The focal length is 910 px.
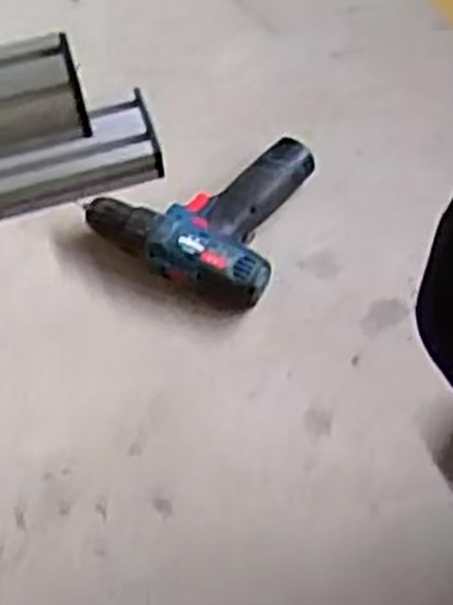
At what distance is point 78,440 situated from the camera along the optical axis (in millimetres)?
794

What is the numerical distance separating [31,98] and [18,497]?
1.489 ft

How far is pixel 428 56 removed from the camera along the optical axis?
38.39 inches

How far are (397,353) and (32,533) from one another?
13.58 inches

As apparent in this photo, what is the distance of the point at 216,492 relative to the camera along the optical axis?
76.8 centimetres

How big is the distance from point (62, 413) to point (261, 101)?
39.6 centimetres

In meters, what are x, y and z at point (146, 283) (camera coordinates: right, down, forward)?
(-0.074, -0.018, 0.838)

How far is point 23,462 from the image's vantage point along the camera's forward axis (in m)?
0.785

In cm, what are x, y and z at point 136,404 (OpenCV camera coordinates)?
(-7.9, 8.9, 80.9)

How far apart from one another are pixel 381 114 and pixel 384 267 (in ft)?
0.678

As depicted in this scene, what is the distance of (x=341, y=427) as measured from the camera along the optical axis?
0.790 meters

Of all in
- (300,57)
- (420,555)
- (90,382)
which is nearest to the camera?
(420,555)

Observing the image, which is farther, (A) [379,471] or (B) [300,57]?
(B) [300,57]

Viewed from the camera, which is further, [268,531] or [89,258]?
[89,258]

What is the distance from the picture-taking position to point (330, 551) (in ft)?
2.447

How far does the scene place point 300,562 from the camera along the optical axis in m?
0.744

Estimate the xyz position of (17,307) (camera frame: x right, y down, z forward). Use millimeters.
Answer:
(-190, 4, 828)

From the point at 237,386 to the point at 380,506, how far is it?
0.158m

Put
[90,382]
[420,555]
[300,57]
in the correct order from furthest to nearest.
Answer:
[300,57], [90,382], [420,555]

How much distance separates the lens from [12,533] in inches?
30.01

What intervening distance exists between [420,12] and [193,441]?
1.727ft

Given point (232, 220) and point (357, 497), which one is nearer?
point (357, 497)

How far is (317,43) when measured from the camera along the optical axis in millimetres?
975
